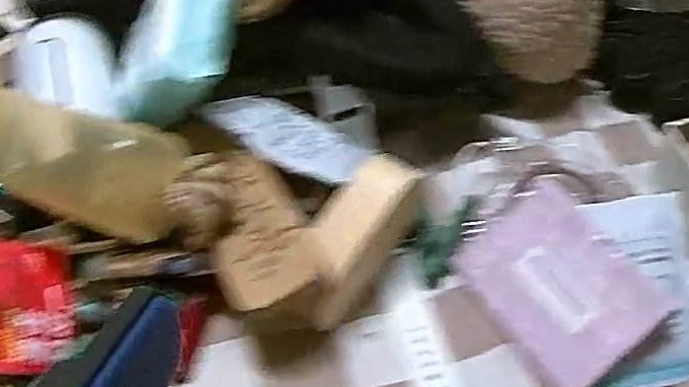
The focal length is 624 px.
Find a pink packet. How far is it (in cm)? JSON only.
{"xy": [561, 295], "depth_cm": 27.9}
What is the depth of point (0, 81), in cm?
32.0
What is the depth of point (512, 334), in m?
0.278
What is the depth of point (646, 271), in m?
0.283
